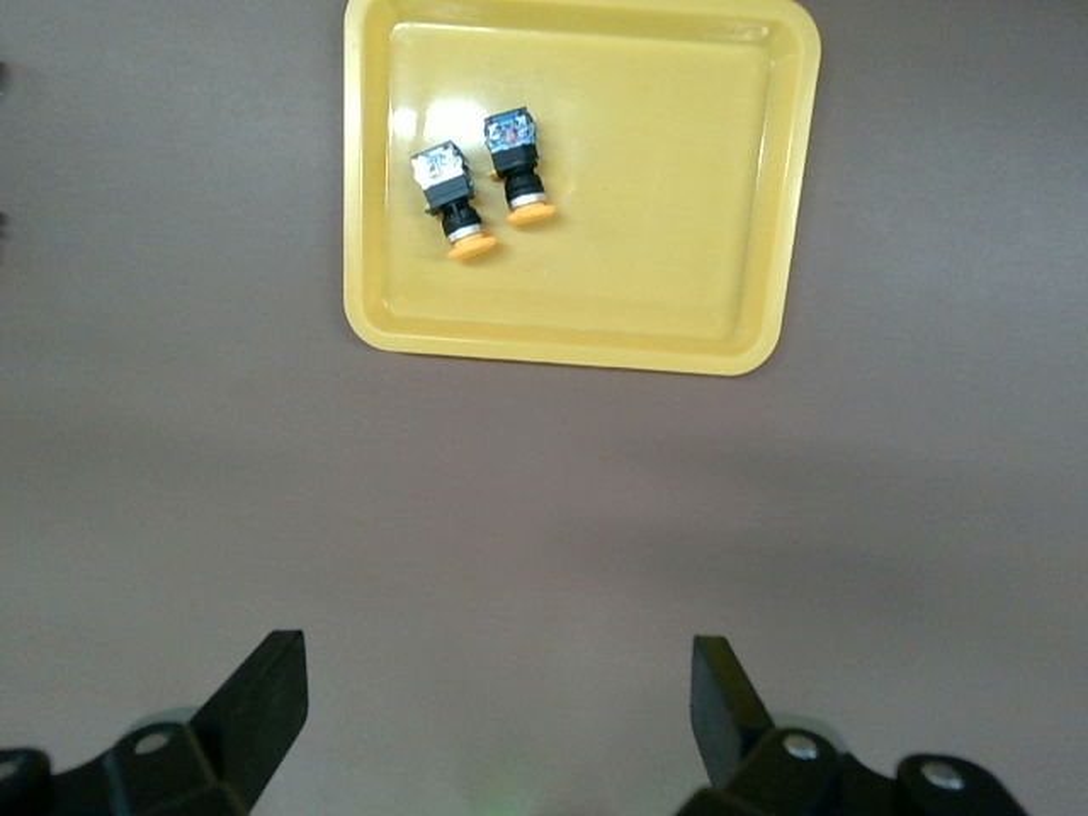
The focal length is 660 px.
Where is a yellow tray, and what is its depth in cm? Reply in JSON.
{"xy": [714, 223], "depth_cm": 50.7}
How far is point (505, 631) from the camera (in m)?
0.586
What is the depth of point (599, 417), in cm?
54.2
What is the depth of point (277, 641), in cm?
14.0
